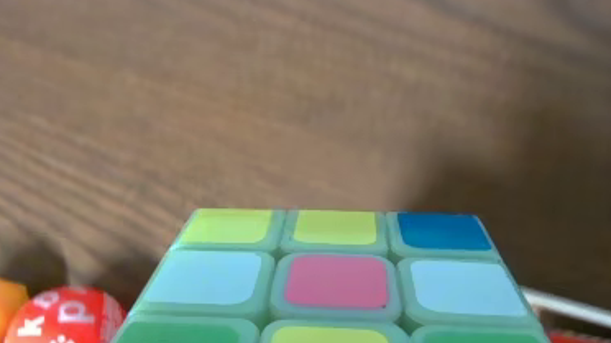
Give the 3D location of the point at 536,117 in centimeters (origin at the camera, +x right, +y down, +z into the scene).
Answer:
(11.8, -2.8, 26.9)

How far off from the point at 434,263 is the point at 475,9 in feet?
0.793

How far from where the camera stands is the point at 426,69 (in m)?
0.294

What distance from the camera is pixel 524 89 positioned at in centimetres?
27.4

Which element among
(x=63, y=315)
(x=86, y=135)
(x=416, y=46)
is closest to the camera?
(x=63, y=315)

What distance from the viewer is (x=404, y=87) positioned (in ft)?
0.970

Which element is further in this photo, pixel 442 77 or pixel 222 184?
pixel 222 184

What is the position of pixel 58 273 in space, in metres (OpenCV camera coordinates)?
(-0.158, 0.066, 0.343)

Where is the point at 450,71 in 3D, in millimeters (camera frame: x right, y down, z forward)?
(79, -54, 289)

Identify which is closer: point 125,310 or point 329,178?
point 329,178

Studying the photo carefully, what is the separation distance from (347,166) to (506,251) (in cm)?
9.5

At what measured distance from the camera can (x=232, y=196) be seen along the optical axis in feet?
1.034

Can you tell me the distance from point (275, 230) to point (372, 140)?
0.205 meters

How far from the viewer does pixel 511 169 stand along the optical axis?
26.8 centimetres

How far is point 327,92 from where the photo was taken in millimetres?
310

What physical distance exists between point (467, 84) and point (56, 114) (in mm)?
269

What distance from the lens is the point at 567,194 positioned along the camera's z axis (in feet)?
0.842

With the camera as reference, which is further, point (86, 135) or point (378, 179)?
point (86, 135)

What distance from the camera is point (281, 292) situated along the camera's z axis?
78 millimetres

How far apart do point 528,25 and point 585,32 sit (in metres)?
0.028

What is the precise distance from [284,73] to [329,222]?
0.762ft

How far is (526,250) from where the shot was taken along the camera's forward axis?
257mm

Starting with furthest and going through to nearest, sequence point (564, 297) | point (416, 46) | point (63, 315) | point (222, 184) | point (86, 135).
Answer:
1. point (86, 135)
2. point (222, 184)
3. point (416, 46)
4. point (63, 315)
5. point (564, 297)
